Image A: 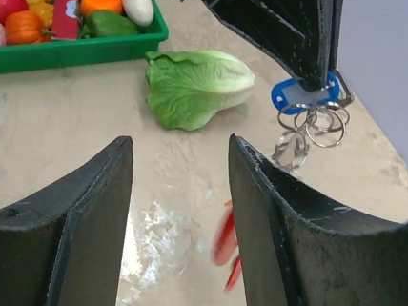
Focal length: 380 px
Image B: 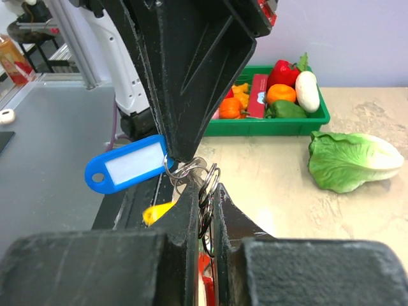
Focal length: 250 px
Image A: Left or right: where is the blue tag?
right
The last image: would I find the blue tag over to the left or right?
left
